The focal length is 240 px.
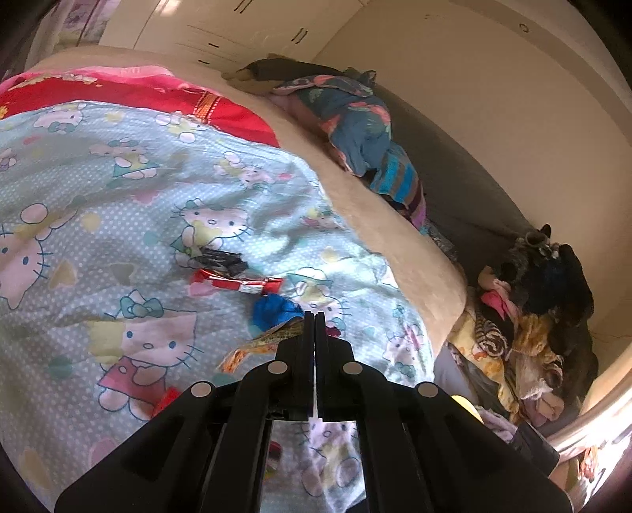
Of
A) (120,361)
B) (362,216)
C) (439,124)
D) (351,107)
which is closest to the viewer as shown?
(120,361)

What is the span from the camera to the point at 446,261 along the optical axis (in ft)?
3.739

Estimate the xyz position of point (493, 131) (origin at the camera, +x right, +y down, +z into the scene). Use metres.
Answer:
(1.377, -0.984, 1.275)

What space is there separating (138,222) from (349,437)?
0.307 metres

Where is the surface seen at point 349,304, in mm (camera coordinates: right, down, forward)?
(52, 65, 348)

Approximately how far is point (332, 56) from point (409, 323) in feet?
9.844

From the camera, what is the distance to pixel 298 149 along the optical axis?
83.0cm

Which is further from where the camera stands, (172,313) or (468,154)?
(468,154)

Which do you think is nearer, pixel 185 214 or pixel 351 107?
pixel 185 214

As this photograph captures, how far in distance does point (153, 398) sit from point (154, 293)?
9.6cm

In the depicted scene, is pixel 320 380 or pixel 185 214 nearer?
pixel 320 380

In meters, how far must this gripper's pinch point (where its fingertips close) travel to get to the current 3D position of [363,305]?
0.246

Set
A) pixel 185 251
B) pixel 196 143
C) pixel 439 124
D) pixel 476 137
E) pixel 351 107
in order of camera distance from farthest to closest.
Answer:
pixel 439 124 > pixel 476 137 > pixel 351 107 > pixel 196 143 > pixel 185 251

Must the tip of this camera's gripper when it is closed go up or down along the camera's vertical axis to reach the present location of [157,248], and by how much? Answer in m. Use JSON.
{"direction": "up", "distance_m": 0.046}

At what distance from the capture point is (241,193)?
0.362m

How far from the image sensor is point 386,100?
1.641 metres

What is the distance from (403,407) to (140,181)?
0.324 m

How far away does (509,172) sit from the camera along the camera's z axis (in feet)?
4.115

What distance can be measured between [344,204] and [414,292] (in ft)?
1.063

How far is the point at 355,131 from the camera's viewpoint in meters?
0.874

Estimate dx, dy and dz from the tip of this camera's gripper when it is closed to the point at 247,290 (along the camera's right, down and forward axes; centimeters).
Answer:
(-6.7, -0.3, 10.8)

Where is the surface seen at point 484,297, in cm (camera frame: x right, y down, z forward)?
(82.1, 18.4, 94.6)

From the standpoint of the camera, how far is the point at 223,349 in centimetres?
19.2

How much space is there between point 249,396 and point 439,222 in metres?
1.636

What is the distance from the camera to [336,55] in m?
2.043

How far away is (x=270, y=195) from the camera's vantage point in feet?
1.358

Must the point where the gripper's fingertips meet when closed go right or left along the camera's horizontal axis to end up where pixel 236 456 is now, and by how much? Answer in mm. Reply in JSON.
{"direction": "left", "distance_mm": 18}
